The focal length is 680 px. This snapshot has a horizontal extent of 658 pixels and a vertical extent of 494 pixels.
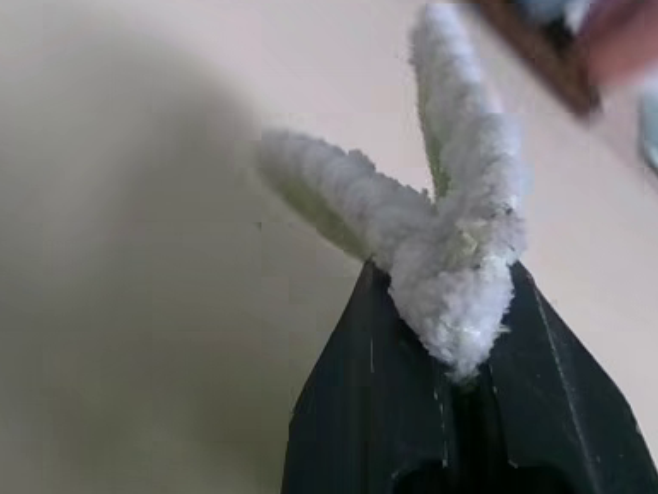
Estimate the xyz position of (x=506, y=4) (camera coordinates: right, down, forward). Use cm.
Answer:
(12.4, -17.0, 45.6)

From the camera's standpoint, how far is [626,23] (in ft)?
1.46

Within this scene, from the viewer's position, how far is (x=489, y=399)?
0.06 m

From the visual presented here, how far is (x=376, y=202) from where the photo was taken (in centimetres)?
8.9

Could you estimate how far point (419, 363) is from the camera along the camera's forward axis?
0.06 m

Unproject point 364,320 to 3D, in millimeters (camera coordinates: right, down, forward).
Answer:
(4, 7, 69)

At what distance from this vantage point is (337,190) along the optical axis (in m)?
0.10

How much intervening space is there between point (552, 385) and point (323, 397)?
2.1 centimetres

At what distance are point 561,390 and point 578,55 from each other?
47.4 centimetres

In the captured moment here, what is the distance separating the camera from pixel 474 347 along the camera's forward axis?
0.06 meters

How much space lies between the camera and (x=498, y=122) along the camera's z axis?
0.09 meters

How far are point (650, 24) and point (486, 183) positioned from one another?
429mm

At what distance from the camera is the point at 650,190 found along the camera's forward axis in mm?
525

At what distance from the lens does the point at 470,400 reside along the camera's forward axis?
6.6 centimetres

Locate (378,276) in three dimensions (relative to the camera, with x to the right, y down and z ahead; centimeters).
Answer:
(0.5, 0.3, 7.5)
